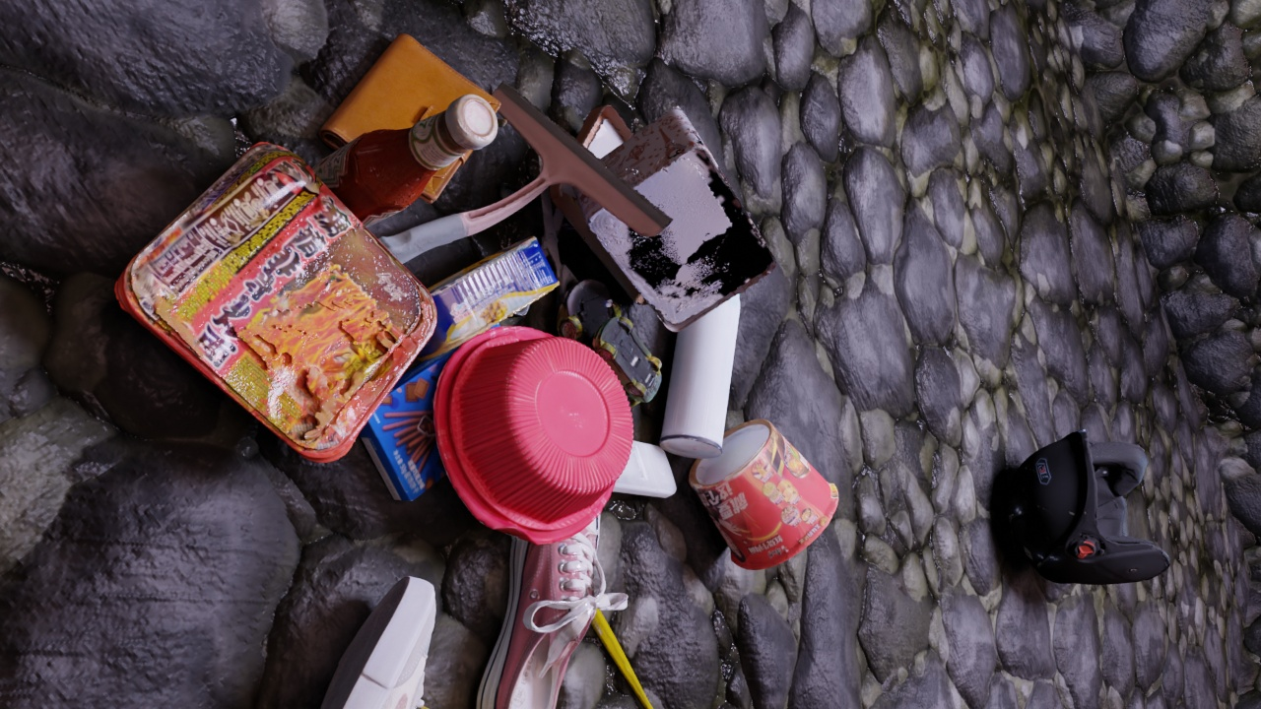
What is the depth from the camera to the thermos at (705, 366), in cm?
98.5
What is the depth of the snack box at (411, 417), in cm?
75.9
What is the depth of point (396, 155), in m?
0.623
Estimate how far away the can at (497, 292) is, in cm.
76.9
